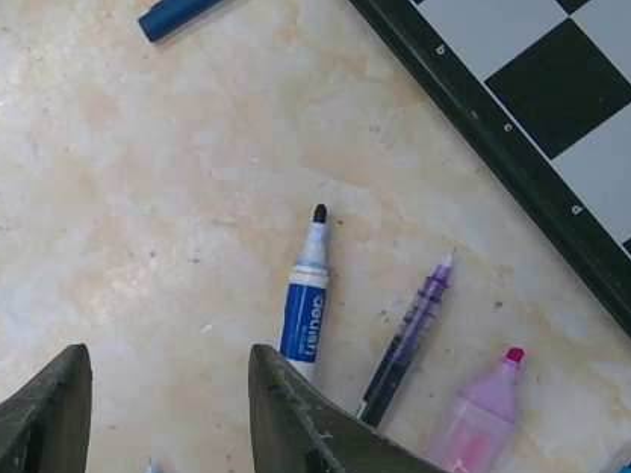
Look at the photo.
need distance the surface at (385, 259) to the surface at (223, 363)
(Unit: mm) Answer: I'd say 74 mm.
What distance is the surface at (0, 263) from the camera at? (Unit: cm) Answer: Depth: 25.7 cm.
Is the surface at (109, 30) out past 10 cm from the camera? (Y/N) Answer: Y
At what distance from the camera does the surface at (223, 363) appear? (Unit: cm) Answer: The depth is 25.4 cm.
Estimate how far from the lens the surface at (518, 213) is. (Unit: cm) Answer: The surface at (518, 213) sits about 26.0 cm away.
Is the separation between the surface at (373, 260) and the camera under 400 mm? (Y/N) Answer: Y
